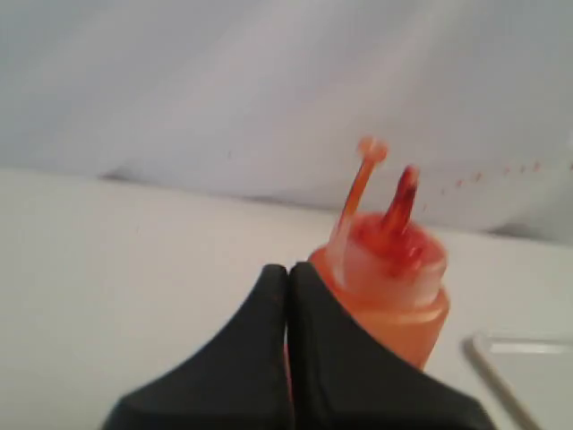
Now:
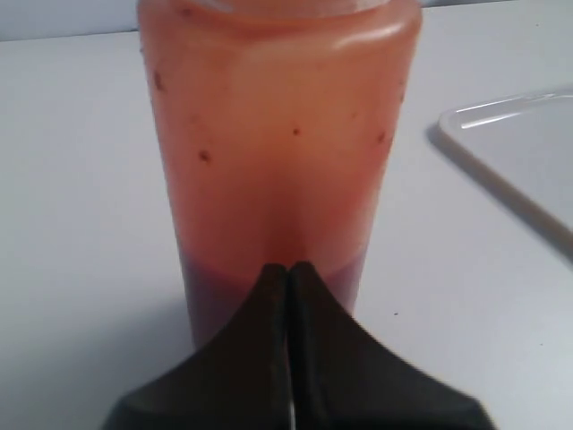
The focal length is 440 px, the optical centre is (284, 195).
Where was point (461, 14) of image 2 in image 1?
[512, 243]
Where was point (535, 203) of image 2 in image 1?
out of view
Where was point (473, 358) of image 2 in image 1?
out of view
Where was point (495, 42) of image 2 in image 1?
[537, 277]
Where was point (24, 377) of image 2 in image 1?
out of view
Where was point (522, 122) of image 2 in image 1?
[545, 358]
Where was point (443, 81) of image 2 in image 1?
[485, 302]
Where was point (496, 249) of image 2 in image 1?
out of view
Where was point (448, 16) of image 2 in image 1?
[500, 242]
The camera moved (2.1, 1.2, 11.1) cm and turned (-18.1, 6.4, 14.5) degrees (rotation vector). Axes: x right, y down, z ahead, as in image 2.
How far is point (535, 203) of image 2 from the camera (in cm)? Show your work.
Same point in image 1: out of view, so can't triangulate
Estimated depth ≈ 27.6 cm
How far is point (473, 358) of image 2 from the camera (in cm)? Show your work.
Same point in image 1: out of view, so can't triangulate
Estimated depth ≈ 19.8 cm
